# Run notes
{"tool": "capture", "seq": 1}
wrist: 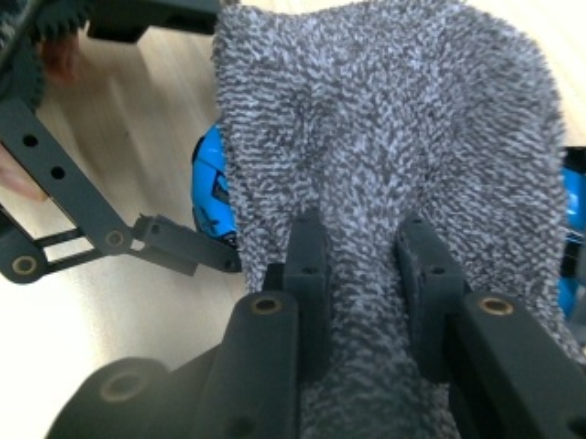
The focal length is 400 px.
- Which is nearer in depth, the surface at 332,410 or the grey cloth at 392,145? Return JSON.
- {"estimate": "surface at 332,410"}
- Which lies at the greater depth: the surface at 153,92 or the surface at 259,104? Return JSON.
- {"estimate": "surface at 153,92"}
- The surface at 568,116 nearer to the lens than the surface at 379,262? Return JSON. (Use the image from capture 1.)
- {"estimate": false}
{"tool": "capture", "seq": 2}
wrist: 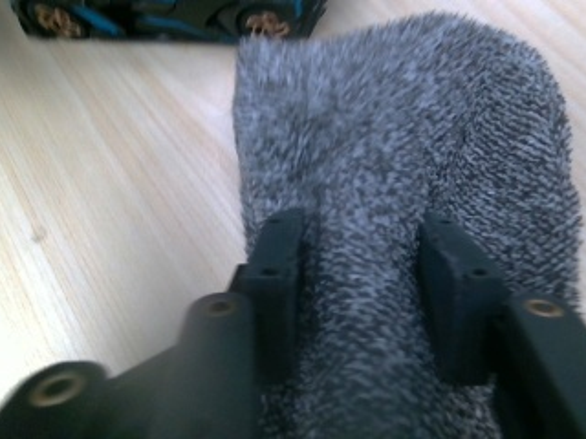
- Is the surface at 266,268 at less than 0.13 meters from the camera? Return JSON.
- {"estimate": true}
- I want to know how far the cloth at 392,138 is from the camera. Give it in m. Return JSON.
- {"estimate_m": 0.096}
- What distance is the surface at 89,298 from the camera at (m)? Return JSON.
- {"estimate_m": 0.145}
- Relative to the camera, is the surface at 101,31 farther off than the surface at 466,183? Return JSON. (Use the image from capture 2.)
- {"estimate": true}
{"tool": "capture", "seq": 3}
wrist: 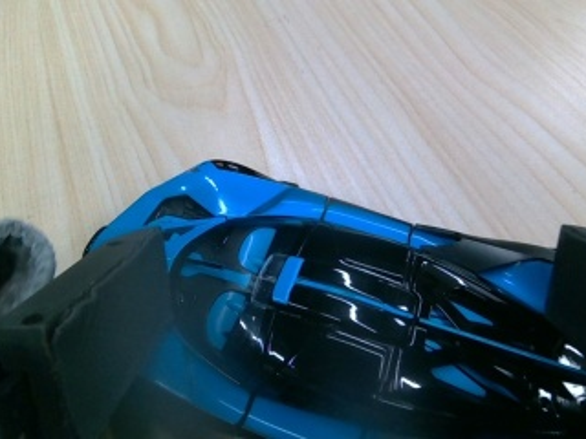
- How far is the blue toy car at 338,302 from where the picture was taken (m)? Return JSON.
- {"estimate_m": 0.084}
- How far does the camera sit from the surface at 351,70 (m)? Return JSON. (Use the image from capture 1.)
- {"estimate_m": 0.099}
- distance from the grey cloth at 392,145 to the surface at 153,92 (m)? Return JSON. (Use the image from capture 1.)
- {"estimate_m": 0.131}
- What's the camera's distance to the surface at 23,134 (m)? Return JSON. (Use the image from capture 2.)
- {"estimate_m": 0.171}
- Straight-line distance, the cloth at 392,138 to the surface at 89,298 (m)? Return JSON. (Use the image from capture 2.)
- {"estimate_m": 0.118}
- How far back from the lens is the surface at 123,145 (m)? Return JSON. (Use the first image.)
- {"estimate_m": 0.180}
